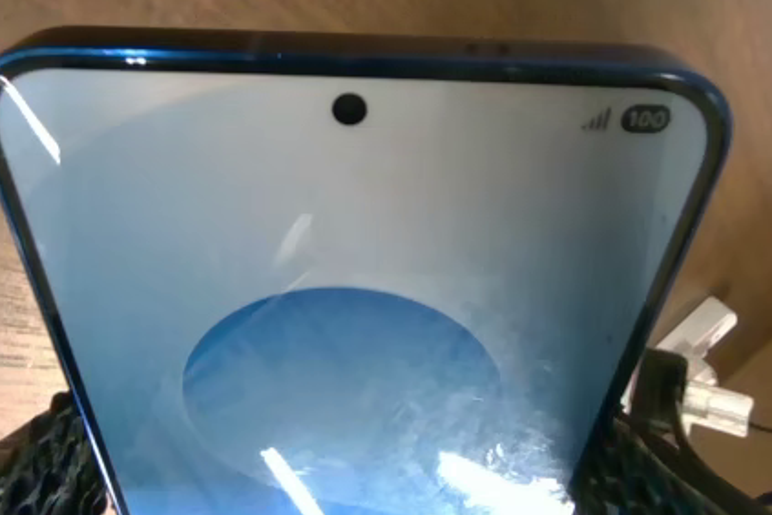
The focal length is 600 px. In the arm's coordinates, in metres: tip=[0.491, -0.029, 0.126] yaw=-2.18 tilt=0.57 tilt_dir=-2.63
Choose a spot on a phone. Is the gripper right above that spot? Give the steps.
Phone: at (356, 227)
Spot straight below the gripper: (349, 431)
Gap right in the image ~ 0.000 m
Gap up in the image ~ 0.043 m
Image right, in the arm's axes = (cos(yaw), sin(yaw)) = (cos(-2.18), sin(-2.18)) = (-0.572, -0.820)
Image up, in the arm's axes = (-sin(yaw), cos(yaw)) = (0.820, -0.572)
Move = gap right * image right + gap up * image up = 0.000 * (-0.572, -0.820) + 0.043 * (0.820, -0.572) = (0.035, -0.025) m
Goal = tip + move = (0.491, -0.029) + (0.035, -0.025) = (0.526, -0.054) m
Length of the move = sqrt(0.035**2 + (-0.025)**2) = 0.043 m
Lined up (within 0.02 m)? 0.043 >= 0.02, so no
